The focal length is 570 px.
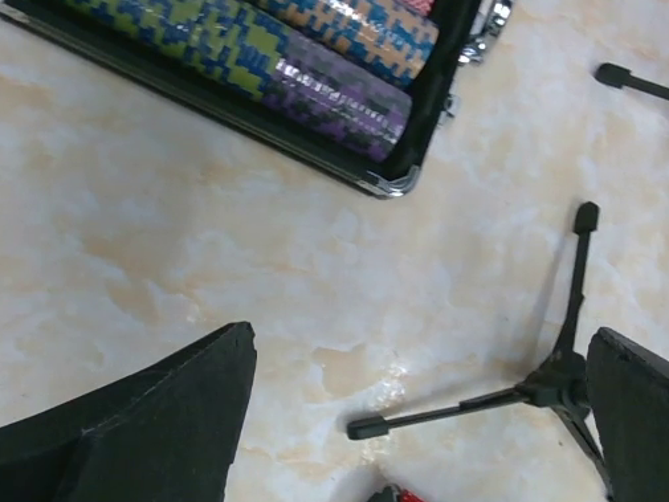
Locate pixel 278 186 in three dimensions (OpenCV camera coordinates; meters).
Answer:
(-0.028, -0.034, 0.312)

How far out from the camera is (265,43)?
0.27 m

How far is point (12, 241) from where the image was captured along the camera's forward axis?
0.903ft

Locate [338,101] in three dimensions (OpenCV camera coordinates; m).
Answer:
(0.003, -0.071, 0.276)

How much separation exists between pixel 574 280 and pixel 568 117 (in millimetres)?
113

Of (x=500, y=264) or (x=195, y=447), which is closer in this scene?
(x=195, y=447)

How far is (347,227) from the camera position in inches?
12.64

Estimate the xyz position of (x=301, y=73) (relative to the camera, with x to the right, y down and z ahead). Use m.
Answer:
(-0.014, -0.082, 0.270)

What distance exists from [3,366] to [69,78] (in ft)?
0.44

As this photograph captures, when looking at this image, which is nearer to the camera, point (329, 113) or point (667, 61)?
point (329, 113)

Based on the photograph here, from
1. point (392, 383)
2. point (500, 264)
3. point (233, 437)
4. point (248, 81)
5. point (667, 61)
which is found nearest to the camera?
point (233, 437)

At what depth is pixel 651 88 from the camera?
36.7 centimetres

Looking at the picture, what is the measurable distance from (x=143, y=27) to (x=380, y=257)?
16.0 centimetres

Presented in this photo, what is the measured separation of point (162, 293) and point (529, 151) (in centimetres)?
23.6

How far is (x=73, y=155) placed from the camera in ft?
0.94

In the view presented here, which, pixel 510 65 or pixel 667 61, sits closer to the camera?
pixel 510 65

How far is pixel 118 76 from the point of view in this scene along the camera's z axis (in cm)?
29.3

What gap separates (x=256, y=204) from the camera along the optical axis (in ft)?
1.01

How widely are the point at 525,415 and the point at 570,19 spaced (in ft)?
0.88

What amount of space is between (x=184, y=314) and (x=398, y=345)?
116 mm

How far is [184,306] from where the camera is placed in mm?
294

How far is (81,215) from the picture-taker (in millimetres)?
284

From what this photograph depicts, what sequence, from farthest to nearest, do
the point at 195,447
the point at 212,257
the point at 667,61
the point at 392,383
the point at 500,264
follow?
the point at 667,61, the point at 500,264, the point at 392,383, the point at 212,257, the point at 195,447
